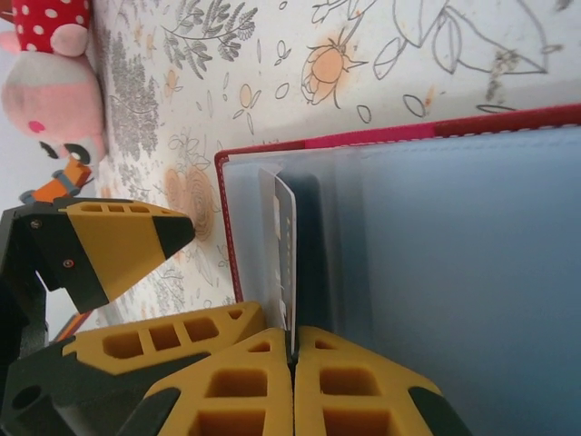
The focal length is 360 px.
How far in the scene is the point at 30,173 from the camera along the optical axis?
0.53m

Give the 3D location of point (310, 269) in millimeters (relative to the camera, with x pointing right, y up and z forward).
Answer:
(6, -17, 117)

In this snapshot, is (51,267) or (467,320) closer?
(467,320)

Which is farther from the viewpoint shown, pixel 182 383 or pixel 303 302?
pixel 303 302

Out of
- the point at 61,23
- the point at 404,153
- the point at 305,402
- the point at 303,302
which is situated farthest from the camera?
the point at 61,23

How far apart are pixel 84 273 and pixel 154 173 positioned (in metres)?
0.10

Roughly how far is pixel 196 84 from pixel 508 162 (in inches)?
6.20

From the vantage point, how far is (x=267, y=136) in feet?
0.45

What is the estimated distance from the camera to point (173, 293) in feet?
0.85

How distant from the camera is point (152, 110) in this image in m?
0.25

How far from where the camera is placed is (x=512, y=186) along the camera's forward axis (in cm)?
6.6

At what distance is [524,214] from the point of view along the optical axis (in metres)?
0.07

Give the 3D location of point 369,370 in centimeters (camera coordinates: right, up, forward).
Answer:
(1.5, -3.0, 6.9)

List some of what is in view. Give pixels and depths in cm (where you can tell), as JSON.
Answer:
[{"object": "card holder", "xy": [427, 291], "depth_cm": 8.4}, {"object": "pale card", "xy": [285, 236]}]

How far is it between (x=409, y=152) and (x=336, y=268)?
4.3 centimetres

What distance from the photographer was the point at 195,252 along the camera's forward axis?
0.21 metres

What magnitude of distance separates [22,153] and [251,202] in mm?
536

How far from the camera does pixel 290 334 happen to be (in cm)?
8.4
